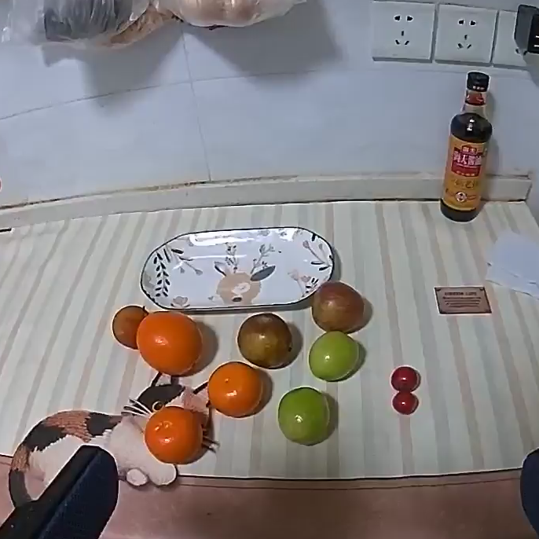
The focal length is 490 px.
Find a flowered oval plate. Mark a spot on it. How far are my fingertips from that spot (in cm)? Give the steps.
Where the fingertips would meet: at (323, 444), depth ≈ 12.9 cm
Flowered oval plate: at (254, 268), depth ≈ 68.6 cm
Ahead = object depth - fingertip depth = 68.6 - 12.9 = 55.7 cm
Right of the fingertips ≈ -9.3 cm
Down from the fingertips ≈ -9.7 cm
Distance = sqrt(ahead^2 + right^2 + down^2) = sqrt(55.7^2 + (-9.3)^2 + (-9.7)^2) = 57.3 cm
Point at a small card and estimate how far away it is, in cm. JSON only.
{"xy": [450, 299], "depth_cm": 64.6}
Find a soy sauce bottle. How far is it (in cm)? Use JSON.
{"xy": [472, 130], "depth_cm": 63.2}
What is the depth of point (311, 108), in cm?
67.8
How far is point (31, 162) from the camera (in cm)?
71.4
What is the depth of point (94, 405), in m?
0.553
